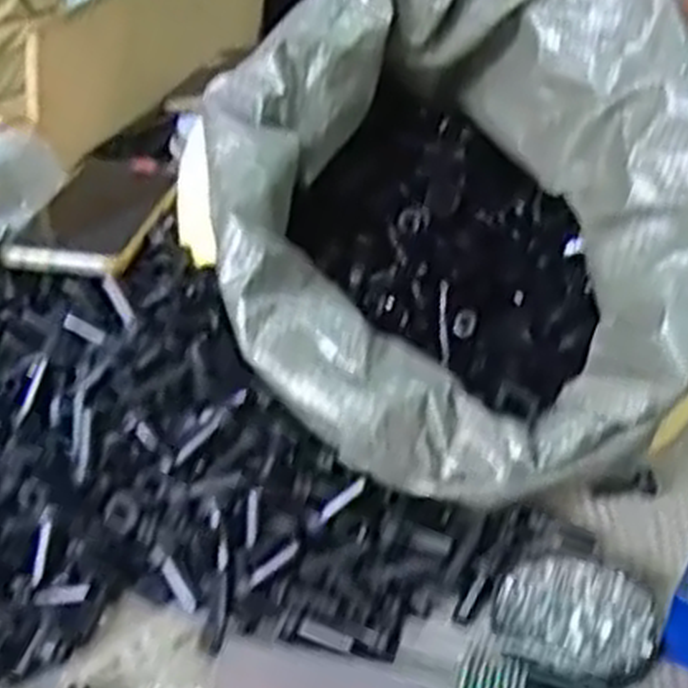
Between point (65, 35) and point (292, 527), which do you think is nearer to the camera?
point (292, 527)

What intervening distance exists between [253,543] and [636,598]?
7.95 inches

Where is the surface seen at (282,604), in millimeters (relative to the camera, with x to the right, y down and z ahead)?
(-30, 131, 541)

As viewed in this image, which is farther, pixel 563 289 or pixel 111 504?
pixel 563 289

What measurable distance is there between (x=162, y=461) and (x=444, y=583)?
161 mm

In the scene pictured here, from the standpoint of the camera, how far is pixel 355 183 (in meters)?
0.753

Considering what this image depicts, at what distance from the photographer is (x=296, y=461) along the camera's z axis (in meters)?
0.582

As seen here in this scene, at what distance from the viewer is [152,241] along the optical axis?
2.347 feet

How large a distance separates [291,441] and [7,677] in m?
0.180

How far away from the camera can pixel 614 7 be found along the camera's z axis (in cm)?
62.4

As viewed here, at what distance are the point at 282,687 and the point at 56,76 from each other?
52.8cm

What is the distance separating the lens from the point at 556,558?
577mm

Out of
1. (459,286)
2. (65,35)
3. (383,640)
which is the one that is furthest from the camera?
(65,35)

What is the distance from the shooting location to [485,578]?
0.562m

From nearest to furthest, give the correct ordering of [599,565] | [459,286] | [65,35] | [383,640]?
[383,640]
[599,565]
[459,286]
[65,35]

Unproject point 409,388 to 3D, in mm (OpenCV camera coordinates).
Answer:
(34, 23, 560)

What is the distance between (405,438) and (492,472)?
0.166 feet

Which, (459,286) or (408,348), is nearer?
(408,348)

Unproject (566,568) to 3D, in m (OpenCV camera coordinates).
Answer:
(0.120, 0.121, 0.572)

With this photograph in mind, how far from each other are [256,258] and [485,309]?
228mm

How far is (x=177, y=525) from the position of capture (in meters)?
0.565

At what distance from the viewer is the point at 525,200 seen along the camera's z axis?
0.745 m

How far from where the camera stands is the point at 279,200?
616mm
